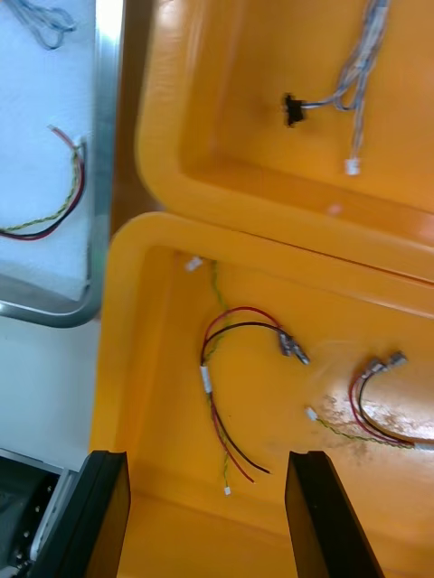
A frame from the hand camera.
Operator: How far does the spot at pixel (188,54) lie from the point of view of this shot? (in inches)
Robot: The spot at pixel (188,54) sits about 4.8 in away.
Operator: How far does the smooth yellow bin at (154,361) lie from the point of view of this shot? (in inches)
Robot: The smooth yellow bin at (154,361) sits about 10.2 in away.
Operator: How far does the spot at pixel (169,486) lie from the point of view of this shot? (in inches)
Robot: The spot at pixel (169,486) sits about 12.6 in away.
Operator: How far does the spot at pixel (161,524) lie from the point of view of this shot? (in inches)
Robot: The spot at pixel (161,524) sits about 12.3 in away.
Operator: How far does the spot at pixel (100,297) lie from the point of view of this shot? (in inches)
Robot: The spot at pixel (100,297) sits about 8.4 in away.
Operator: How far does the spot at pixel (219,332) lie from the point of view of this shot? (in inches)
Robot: The spot at pixel (219,332) sits about 9.5 in away.
